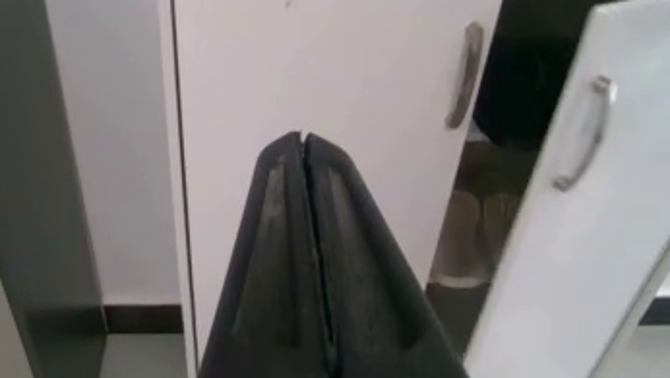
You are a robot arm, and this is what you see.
Find the distance between the surface at 653,82 and the camera.
Answer:
around 56.5 cm
please estimate depth for the surface at 80,353
Answer:
around 96.9 cm
What's the camera's distance to the surface at 550,183?
Answer:
around 59.0 cm
At what distance from the camera does the surface at 144,295 appear?
Answer:
around 113.9 cm
Figure out whether the surface at 37,342 or the surface at 425,94 is nearer the camera.
Answer:
the surface at 425,94
distance from camera to the surface at 152,196?
Answer:
around 99.5 cm
